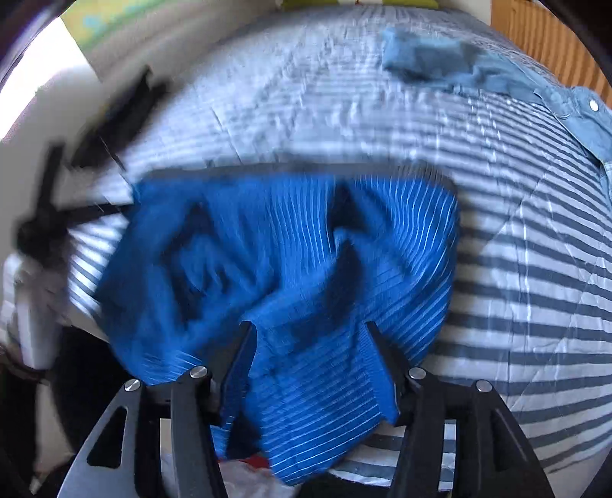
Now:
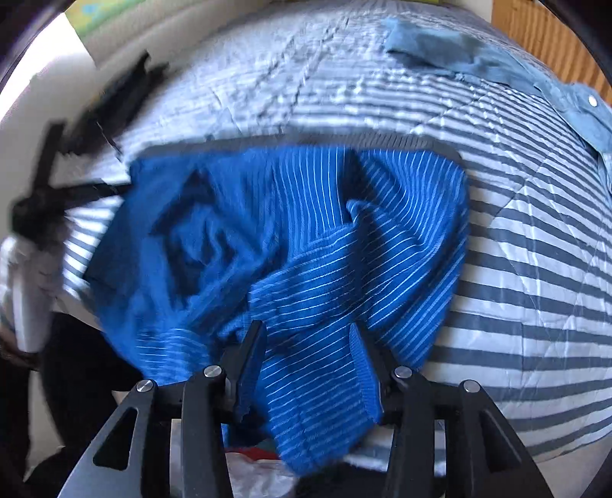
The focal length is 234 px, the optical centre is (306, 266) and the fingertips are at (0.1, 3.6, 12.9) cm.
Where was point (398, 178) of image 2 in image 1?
[389, 207]
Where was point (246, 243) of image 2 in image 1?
[243, 274]
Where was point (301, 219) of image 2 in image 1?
[294, 251]
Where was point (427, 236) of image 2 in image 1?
[416, 265]
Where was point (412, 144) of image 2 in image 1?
[403, 172]
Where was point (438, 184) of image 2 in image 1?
[428, 213]
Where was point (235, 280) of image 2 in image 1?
[233, 311]
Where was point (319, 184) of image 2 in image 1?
[310, 216]
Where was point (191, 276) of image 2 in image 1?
[193, 302]
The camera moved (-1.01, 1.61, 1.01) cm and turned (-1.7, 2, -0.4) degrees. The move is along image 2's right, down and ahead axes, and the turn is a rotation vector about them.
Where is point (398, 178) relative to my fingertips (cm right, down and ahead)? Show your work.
In image 1: (389, 207)
Lens distortion: too large to triangulate
Estimated depth ~ 14.0 cm
Right of the camera ~ 6.2 cm
Down from the camera ~ -5.9 cm
Offset = (right, down, depth) - fingertips = (6.2, -5.9, 14.0) - (0.1, 3.6, 12.9) = (6.1, -9.5, 1.1) cm
Between the fingers? no
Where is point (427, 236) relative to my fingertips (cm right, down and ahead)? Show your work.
In image 1: (416, 265)
Lens distortion: too large to triangulate
Estimated depth ~ 12.1 cm
Right of the camera ~ 7.0 cm
Down from the camera ~ -1.7 cm
Offset = (right, down, depth) - fingertips = (7.0, -1.7, 12.1) - (0.1, 3.6, 12.9) = (6.9, -5.3, -0.8) cm
Between the fingers? no
